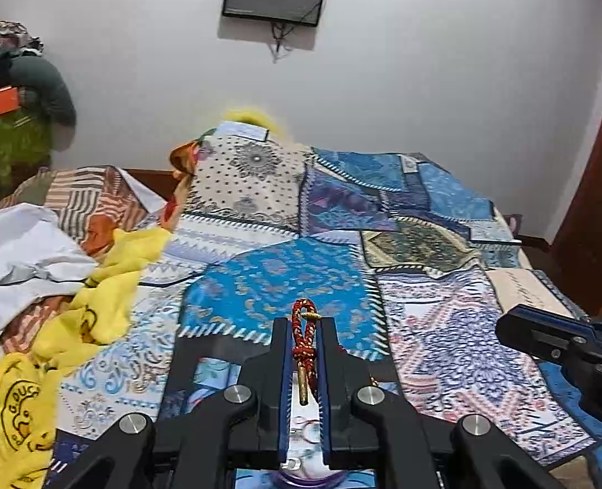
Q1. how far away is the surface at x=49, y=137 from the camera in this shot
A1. 4.2 ft.

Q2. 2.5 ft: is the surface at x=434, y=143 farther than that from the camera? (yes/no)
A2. yes

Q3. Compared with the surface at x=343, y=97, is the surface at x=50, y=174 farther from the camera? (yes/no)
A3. no

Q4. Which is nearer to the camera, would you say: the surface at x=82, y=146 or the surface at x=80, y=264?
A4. It looks like the surface at x=80, y=264 is nearer.

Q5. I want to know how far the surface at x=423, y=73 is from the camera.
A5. The depth is 4.5 ft.

